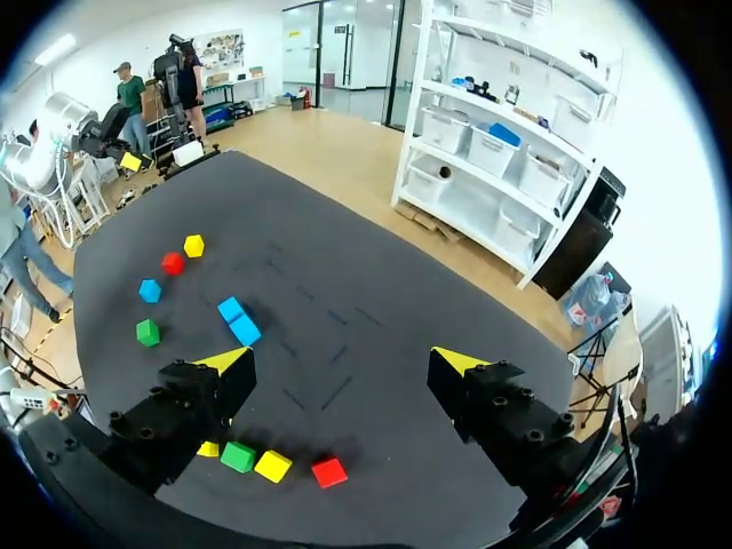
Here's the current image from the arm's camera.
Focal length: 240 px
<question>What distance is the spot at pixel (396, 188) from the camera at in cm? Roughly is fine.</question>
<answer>about 163 centimeters</answer>
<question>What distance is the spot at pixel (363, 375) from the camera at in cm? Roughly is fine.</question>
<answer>about 30 centimeters</answer>
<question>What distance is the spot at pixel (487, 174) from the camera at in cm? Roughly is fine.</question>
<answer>about 111 centimeters</answer>
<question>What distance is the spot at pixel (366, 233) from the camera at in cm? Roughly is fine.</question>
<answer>about 48 centimeters</answer>
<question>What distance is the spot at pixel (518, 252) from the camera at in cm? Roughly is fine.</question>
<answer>about 126 centimeters</answer>
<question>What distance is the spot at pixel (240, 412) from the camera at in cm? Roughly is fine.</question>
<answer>about 24 centimeters</answer>
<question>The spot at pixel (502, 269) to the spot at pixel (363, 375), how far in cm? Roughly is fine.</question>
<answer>about 150 centimeters</answer>
